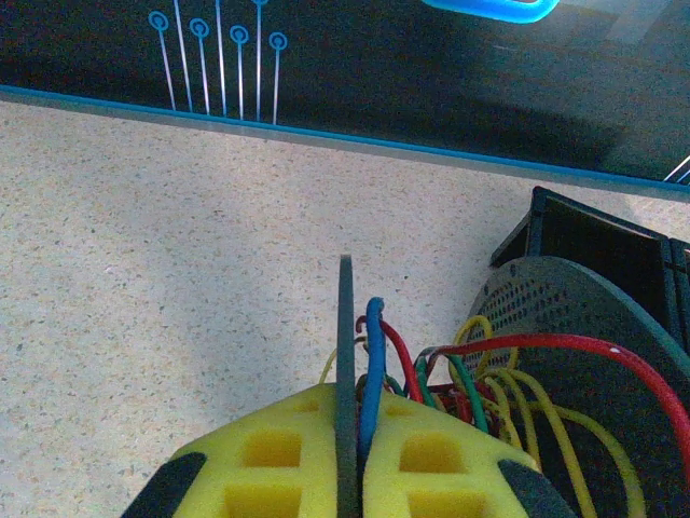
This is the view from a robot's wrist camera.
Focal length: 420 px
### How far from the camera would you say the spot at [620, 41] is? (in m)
0.39 m.

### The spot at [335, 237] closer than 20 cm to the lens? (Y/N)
N.

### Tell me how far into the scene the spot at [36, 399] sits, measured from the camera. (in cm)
28 cm.

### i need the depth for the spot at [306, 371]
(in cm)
32 cm.

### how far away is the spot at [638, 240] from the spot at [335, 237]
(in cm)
26 cm.

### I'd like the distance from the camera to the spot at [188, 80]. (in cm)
44 cm.

